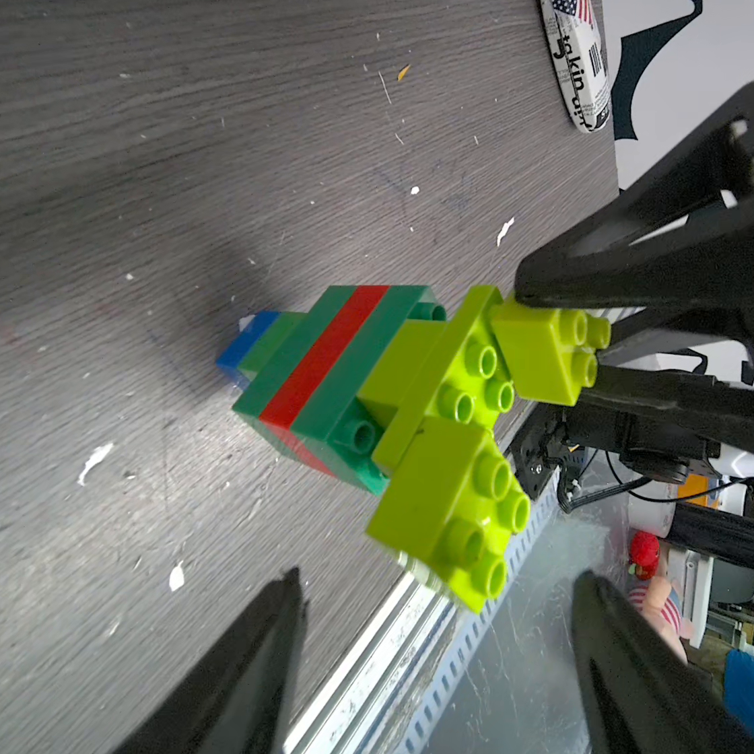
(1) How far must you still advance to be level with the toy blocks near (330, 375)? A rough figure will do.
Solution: 3 in.
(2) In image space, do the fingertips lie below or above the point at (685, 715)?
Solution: The fingertips appear above the point at (685, 715) in the shot.
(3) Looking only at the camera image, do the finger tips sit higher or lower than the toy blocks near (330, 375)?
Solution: The finger tips are lower in the camera image.
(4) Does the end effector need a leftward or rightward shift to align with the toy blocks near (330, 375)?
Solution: Hmm, left.
